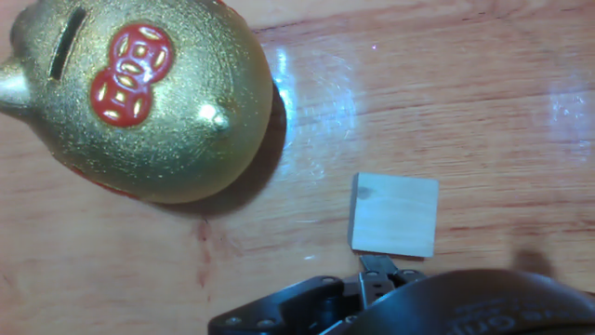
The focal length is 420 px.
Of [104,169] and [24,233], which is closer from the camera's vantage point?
[104,169]

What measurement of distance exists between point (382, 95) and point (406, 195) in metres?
0.089

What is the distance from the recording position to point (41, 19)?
8.27 inches

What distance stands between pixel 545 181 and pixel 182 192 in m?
0.255

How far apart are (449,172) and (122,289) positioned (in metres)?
0.259

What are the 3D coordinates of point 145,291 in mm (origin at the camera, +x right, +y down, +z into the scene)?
(-118, 91, 315)

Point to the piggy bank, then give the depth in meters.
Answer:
(139, 102), 0.198 meters

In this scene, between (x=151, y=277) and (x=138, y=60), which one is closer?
(x=138, y=60)

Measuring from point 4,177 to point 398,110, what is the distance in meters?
0.305

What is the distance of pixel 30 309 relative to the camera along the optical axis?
31.8cm

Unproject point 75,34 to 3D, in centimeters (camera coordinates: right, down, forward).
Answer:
(-10.9, -6.4, 20.1)

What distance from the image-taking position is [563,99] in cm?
31.1

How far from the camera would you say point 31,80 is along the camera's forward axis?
0.207 meters

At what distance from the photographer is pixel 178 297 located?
0.314 m

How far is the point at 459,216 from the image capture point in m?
0.310

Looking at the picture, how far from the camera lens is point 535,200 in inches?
12.14

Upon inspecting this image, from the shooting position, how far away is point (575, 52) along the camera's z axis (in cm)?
31.2

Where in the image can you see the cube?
(393, 216)
